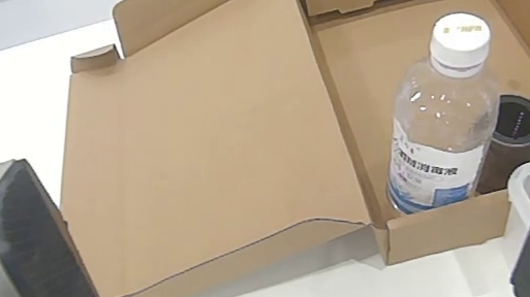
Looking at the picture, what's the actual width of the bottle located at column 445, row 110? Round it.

6 cm

